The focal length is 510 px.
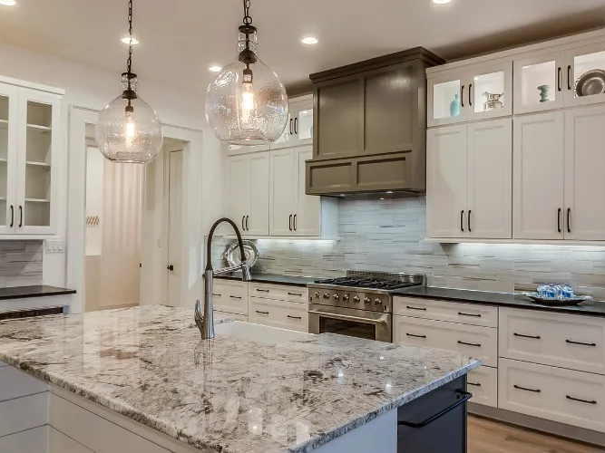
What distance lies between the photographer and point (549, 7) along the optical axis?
3.15 m

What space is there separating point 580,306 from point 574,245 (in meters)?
0.40

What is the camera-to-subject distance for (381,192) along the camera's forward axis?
14.0ft

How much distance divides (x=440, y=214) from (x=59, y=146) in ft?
10.2

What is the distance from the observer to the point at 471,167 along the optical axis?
376 cm

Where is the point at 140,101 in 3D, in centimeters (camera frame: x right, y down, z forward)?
(-79, -61, 253)

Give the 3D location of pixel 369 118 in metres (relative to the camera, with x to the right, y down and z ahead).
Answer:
(0.55, -0.89, 4.21)

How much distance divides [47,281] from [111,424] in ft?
9.79

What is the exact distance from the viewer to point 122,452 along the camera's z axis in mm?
1561

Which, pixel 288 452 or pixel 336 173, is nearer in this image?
pixel 288 452

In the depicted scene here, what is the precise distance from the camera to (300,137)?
194 inches

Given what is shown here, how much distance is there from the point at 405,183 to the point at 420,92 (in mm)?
706

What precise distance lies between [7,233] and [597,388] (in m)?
4.08

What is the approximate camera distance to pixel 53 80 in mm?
4286

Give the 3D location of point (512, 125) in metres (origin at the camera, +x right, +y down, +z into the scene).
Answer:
(1.47, -0.71, 3.56)

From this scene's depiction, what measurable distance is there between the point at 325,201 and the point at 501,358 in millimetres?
2115

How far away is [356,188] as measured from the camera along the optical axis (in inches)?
167

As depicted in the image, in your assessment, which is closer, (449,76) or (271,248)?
(449,76)

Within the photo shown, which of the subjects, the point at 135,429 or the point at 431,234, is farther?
the point at 431,234

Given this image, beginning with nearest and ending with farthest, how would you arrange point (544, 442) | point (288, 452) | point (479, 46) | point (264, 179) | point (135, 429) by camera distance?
point (288, 452)
point (135, 429)
point (544, 442)
point (479, 46)
point (264, 179)

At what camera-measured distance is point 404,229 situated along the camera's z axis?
4446mm

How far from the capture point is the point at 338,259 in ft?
16.2

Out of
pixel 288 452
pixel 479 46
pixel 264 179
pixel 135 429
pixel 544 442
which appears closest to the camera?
pixel 288 452
